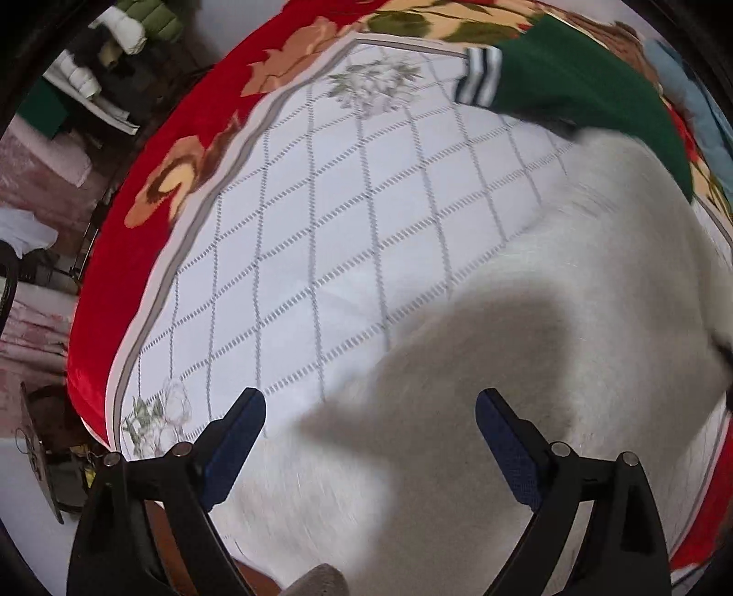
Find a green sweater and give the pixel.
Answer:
[582,87]

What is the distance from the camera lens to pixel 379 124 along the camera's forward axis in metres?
0.257

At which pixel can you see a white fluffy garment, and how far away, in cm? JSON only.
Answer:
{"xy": [573, 294], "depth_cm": 18.3}

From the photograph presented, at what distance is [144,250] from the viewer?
28.5 cm

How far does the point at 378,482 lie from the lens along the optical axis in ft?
0.636

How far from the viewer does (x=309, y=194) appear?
253mm

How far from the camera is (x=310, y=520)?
19.3 centimetres

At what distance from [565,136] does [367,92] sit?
0.246 metres

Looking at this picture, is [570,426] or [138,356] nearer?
[570,426]

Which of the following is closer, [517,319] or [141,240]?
[517,319]

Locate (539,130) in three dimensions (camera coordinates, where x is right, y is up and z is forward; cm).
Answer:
(20.3, 20.9, 22.7)

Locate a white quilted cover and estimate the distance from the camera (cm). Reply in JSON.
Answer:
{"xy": [348, 220], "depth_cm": 24.1}

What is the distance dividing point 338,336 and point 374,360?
34 millimetres

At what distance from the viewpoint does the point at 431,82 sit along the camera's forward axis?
0.261 metres

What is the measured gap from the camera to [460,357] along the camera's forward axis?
20.0 cm

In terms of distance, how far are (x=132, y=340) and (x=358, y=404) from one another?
287mm

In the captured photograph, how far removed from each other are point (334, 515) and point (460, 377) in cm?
15.4

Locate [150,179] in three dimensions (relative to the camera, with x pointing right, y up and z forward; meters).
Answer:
(-0.330, 0.206, 0.309)

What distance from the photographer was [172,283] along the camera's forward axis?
0.264 meters

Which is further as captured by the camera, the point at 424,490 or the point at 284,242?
the point at 284,242
